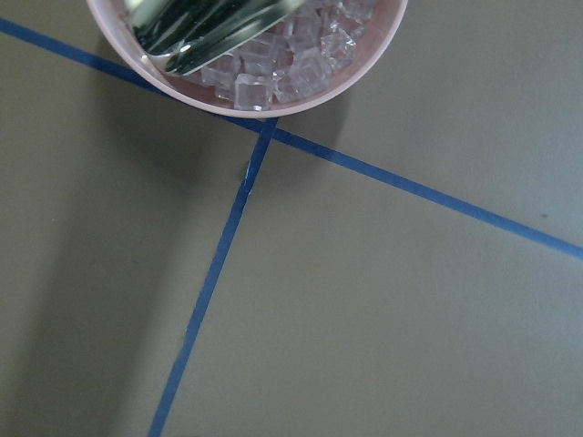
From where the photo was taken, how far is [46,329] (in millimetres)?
340

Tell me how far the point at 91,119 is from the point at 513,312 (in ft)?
1.32

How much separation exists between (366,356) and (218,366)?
0.425 ft

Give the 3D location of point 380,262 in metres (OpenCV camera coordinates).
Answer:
(0.077, 0.040, 0.371)

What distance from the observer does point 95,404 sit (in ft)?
1.14

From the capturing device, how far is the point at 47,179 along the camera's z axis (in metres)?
0.34

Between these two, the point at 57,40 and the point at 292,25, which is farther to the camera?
the point at 57,40

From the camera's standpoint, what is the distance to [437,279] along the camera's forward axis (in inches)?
14.87

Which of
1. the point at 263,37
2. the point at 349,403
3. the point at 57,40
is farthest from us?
the point at 349,403

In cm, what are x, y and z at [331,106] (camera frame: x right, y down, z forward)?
(3.3, -9.4, 35.9)

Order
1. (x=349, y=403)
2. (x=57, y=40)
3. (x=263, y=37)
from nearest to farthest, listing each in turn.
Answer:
(x=263, y=37)
(x=57, y=40)
(x=349, y=403)

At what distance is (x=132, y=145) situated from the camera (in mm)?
341

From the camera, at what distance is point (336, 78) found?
0.30 meters

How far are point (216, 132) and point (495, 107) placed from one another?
248mm

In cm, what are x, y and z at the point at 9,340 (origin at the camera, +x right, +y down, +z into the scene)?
(-22.7, 9.9, 33.6)

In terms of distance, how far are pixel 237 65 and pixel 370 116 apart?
0.412 ft

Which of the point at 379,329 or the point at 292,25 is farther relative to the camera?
the point at 379,329

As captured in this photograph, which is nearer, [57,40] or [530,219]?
[57,40]

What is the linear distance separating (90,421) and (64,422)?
0.068ft

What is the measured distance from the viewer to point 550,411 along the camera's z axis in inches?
15.61

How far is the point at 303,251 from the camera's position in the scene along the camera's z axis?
0.36m

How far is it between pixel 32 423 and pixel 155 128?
26.0cm

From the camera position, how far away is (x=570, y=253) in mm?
393
